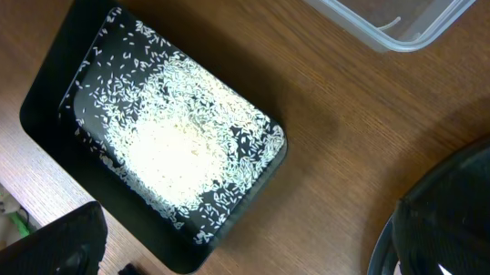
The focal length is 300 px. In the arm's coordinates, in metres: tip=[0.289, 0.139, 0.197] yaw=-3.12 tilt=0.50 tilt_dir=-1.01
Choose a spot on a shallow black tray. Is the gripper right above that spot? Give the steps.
Shallow black tray: at (182, 255)
Going straight down, the gripper lands at: (306, 140)
Error right in the image ≈ -0.126 m
Error up in the image ≈ -0.124 m
Image right, in the arm's axes = (cos(yaw), sin(yaw)) = (cos(-3.12), sin(-3.12)) = (-1.000, -0.022)
Image up, in the arm's axes = (-sin(yaw), cos(yaw)) = (0.022, -1.000)
Move = error right × image right + error up × image up = -0.126 × (-1.000, -0.022) + (-0.124) × (0.022, -1.000) = (0.123, 0.127) m
Goal = tip + move = (0.289, 0.139) + (0.123, 0.127) = (0.412, 0.266) m
Length of the move = √(0.123² + 0.127²) = 0.177 m
Lined up (within 0.02 m)? 0.177 ≥ 0.02, so no
